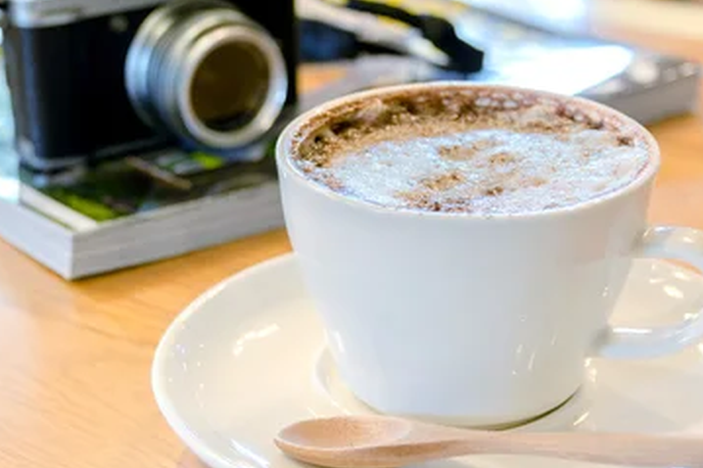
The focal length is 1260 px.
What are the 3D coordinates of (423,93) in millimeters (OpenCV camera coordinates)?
(28, -55, 492)

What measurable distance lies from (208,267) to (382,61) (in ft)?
0.92

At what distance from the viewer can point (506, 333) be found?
42 cm

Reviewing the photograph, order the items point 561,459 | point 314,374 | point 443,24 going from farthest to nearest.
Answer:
point 443,24, point 314,374, point 561,459

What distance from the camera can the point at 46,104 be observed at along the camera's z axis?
0.68 metres

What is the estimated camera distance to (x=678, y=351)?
0.45m

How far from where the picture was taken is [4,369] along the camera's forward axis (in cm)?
53

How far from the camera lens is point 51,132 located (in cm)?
68

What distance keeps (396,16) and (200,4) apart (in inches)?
6.1

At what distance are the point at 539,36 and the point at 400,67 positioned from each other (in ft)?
0.33

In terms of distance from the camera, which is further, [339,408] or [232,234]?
[232,234]

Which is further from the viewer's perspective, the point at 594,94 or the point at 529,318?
the point at 594,94

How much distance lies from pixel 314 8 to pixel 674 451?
0.65m

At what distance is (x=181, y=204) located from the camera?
2.10 feet

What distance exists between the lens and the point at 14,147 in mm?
710

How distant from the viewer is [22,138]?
0.69 metres

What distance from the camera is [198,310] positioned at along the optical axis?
0.50 metres

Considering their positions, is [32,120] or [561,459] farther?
[32,120]

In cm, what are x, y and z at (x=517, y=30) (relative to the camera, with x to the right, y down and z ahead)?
(11, -14, 87)

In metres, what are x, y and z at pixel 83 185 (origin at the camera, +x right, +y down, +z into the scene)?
(-0.14, -0.03, 0.67)

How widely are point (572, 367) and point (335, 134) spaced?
12cm

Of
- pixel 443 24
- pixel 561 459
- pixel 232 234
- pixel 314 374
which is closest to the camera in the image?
pixel 561 459

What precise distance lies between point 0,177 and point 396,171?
0.31 metres
